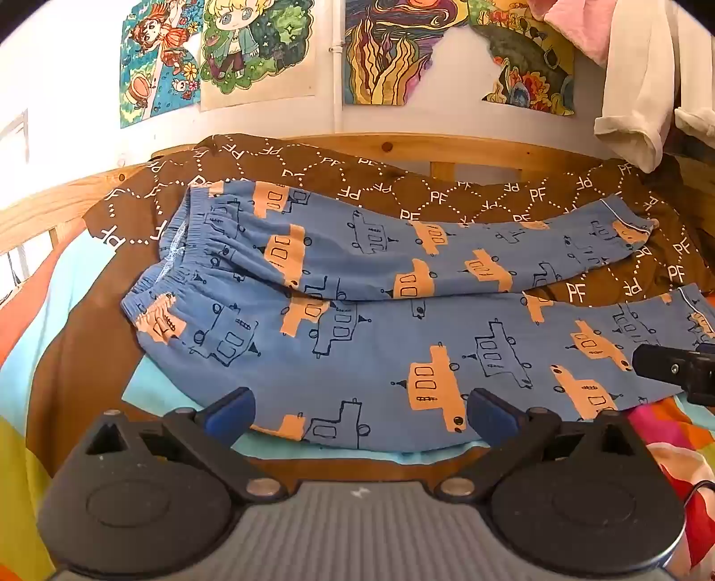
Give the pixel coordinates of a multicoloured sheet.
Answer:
[67,277]

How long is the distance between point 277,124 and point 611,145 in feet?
2.204

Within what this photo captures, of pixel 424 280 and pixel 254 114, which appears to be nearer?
pixel 424 280

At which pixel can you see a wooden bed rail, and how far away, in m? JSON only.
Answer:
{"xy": [447, 148], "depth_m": 0.563}

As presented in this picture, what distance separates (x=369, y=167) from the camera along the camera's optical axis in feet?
1.718

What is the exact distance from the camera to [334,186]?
0.476 metres

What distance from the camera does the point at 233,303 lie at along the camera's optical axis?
0.928 ft

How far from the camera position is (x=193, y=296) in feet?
0.846

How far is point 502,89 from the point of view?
54.9 cm

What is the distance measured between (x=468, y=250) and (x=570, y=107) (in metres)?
0.552

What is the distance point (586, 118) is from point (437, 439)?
2.635 ft

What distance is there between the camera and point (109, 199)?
0.269 meters

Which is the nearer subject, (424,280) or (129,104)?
(424,280)

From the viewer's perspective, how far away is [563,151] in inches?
21.30

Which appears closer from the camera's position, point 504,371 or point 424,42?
point 504,371

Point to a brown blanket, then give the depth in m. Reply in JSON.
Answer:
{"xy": [447, 188], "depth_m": 0.549}

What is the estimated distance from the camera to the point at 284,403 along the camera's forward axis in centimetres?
22.5

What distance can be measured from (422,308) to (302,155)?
0.329 metres

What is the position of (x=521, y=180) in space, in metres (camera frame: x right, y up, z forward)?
(0.325, 0.262, 0.582)

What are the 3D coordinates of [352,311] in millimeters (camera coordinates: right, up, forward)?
(-9, -1, 327)
